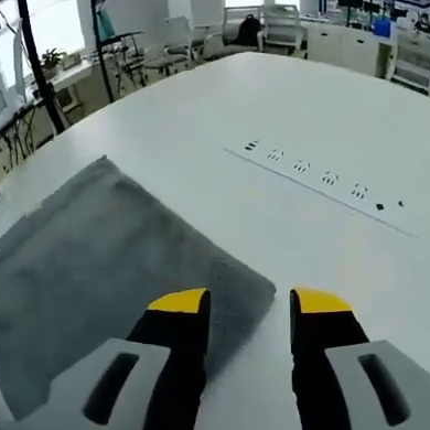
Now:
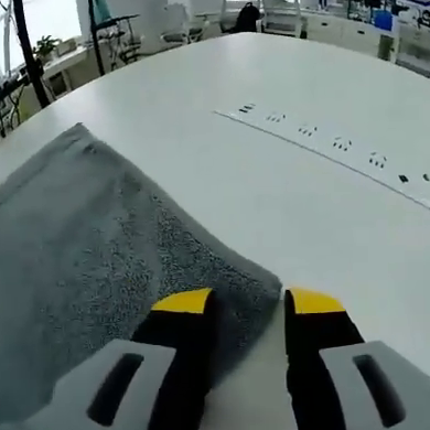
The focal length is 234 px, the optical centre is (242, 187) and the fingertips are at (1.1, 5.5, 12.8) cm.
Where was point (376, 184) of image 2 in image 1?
[358, 214]
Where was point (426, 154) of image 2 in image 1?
[409, 183]
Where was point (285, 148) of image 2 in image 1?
[281, 184]
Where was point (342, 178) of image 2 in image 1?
[328, 209]
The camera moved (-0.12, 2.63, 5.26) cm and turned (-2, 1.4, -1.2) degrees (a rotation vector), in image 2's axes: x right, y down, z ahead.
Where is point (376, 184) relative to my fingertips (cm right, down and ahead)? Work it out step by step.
Same point in image 1: (358, 214)
Lens distortion: too large to triangulate
Estimated depth ≈ 18.6 cm
Right of the camera ≈ 12.1 cm
Down from the camera ≈ -0.2 cm
From the fingertips = (right, down, depth) - fingertips = (12.1, -0.2, 18.6) - (1.1, 5.5, 12.8) = (11.0, -5.7, 5.8) cm
Between the fingers? no
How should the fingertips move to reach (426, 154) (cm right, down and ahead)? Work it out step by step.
Same point in image 1: (409, 183)
Lens distortion: too large to triangulate
Estimated depth ≈ 21.7 cm
Right of the camera ≈ 22.4 cm
Down from the camera ≈ -3.9 cm
From the fingertips = (right, down, depth) - fingertips = (22.4, -3.9, 21.7) - (1.1, 5.5, 12.8) = (21.3, -9.4, 8.9) cm
Between the fingers? no
